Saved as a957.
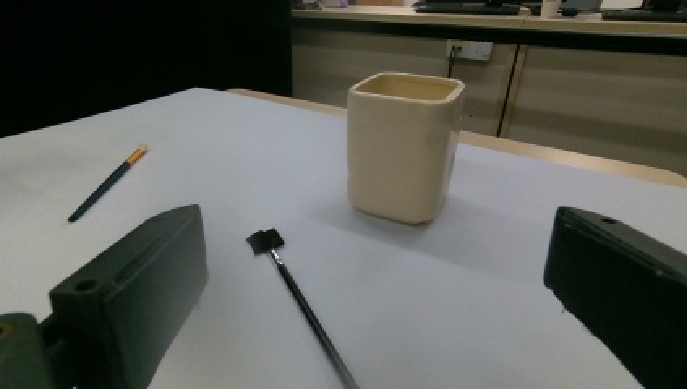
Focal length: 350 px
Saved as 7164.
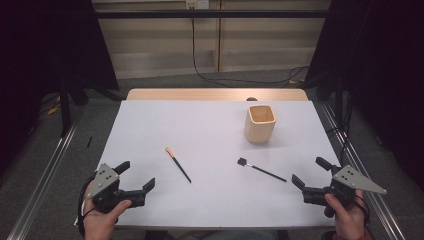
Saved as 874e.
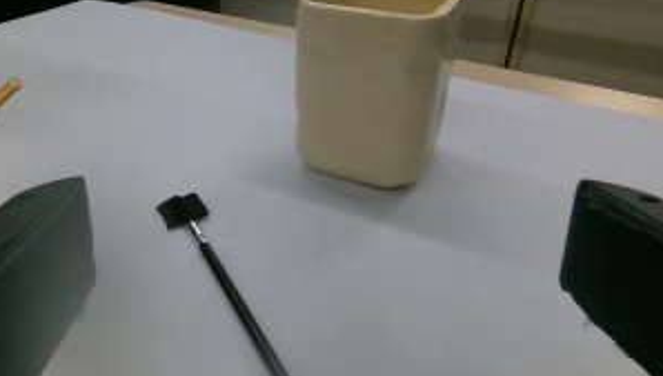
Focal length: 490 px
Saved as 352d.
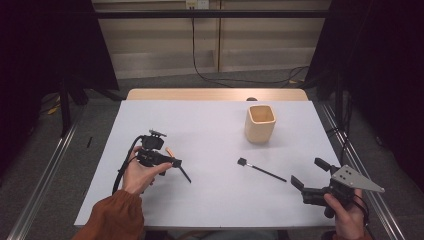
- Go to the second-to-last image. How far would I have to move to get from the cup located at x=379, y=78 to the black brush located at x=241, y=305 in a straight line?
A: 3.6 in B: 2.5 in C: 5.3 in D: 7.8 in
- C: 5.3 in
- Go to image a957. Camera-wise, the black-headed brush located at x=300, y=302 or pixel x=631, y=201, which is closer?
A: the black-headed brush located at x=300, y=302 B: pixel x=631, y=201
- A: the black-headed brush located at x=300, y=302
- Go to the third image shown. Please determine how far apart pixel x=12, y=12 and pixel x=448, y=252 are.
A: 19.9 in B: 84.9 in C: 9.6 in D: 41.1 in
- D: 41.1 in
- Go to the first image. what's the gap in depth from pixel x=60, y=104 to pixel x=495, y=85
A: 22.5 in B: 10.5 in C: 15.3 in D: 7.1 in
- A: 22.5 in
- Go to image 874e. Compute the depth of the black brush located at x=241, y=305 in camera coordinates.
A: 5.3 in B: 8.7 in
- B: 8.7 in
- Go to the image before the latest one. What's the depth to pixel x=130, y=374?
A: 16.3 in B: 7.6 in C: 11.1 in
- B: 7.6 in
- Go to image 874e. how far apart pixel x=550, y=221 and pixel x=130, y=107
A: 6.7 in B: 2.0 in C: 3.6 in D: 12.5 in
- D: 12.5 in
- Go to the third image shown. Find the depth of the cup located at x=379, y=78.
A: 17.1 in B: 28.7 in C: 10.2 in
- C: 10.2 in
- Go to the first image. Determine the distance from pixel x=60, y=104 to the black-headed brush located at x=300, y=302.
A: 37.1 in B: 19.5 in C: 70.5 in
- A: 37.1 in
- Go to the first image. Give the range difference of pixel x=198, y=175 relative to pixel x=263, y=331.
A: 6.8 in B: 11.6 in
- A: 6.8 in
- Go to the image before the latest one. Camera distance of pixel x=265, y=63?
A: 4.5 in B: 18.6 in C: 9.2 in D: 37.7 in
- B: 18.6 in
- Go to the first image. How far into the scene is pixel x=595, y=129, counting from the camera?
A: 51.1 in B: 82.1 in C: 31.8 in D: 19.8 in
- A: 51.1 in
